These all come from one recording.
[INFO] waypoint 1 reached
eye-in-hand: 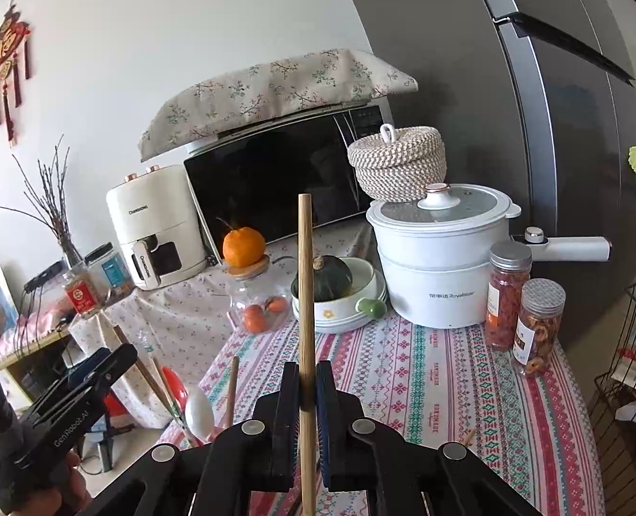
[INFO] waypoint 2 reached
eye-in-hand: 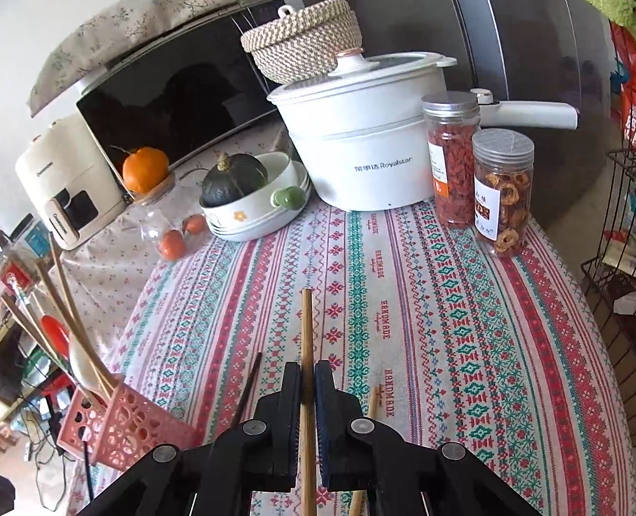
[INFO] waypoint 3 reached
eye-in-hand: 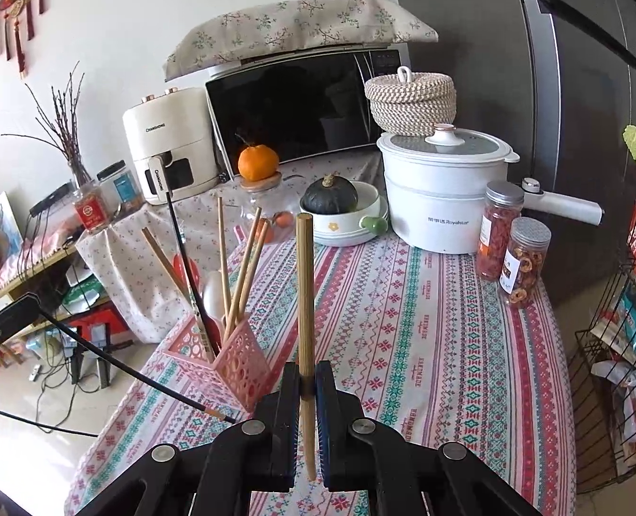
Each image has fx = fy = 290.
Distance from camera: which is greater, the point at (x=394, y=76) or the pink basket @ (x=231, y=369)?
the point at (x=394, y=76)

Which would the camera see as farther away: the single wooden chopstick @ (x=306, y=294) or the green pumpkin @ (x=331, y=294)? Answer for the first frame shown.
the green pumpkin

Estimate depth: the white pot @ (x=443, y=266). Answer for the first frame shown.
approx. 35.8 centimeters

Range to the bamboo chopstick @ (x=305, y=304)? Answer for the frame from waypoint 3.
approx. 11.2 centimeters

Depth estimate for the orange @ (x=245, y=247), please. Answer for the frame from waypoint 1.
approx. 50.7 centimeters

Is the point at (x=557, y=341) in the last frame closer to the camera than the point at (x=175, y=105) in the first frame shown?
yes

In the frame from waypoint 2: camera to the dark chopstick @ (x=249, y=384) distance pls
approx. 24.3 centimeters

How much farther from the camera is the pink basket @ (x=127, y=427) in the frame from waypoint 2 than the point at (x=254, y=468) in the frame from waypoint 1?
9.5 centimeters

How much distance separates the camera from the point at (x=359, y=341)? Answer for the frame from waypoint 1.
approx. 45.1 centimeters

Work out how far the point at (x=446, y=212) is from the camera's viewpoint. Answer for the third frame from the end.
approx. 38.1 centimeters

